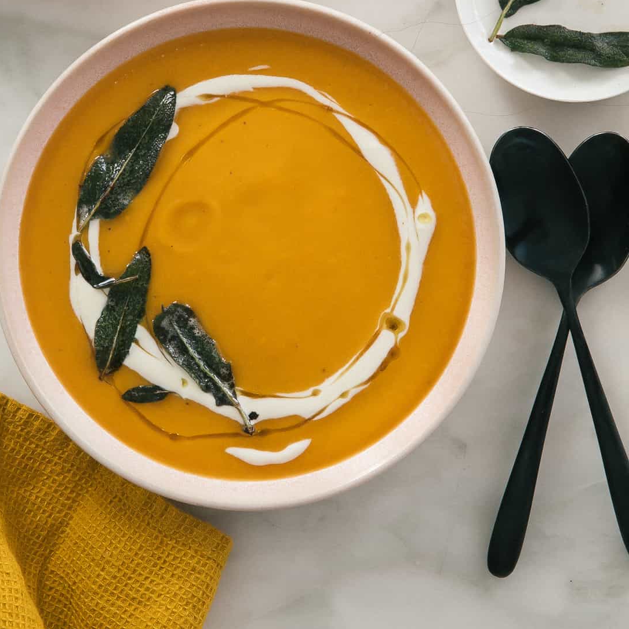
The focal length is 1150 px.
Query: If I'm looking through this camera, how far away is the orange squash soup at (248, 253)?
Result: 45.5 cm
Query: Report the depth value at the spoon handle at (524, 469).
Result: 48.5 cm
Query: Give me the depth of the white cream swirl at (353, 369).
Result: 45.9 cm
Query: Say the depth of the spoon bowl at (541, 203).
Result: 48.5 cm
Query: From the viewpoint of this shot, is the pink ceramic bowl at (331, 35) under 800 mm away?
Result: yep
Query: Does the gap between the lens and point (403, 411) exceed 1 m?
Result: nope
